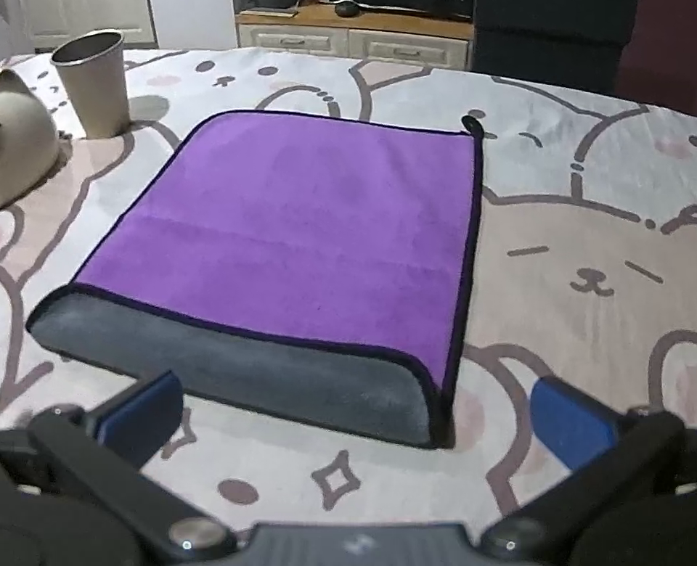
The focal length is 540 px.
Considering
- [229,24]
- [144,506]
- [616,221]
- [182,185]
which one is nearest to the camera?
[144,506]

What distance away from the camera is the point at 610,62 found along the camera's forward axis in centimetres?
111.7

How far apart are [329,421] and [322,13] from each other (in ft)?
7.13

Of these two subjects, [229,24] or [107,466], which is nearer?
[107,466]

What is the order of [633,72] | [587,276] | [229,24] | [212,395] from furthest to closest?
[229,24]
[633,72]
[587,276]
[212,395]

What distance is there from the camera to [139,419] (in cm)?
10.7

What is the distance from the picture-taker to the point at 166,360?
338 millimetres

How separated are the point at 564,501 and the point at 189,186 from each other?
1.513 ft

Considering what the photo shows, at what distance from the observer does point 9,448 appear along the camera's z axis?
0.260 ft

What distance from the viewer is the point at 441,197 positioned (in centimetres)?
46.1

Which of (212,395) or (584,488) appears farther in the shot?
(212,395)

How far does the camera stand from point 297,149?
511 mm

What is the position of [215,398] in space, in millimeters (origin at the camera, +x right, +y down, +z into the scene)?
(-84, 74, 331)

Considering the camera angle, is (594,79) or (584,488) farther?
(594,79)

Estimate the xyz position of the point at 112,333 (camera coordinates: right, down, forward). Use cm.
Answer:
(-16.5, 3.6, 35.0)

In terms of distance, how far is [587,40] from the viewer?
3.565 ft

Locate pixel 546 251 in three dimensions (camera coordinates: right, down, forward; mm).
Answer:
(161, -25, 419)

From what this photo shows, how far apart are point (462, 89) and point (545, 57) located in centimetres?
70.8

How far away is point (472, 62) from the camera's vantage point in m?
1.20

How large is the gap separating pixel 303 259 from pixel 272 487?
18.0 centimetres

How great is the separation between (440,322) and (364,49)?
2.00 m

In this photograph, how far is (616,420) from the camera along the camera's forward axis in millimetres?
94

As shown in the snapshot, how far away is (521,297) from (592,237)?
0.340 feet
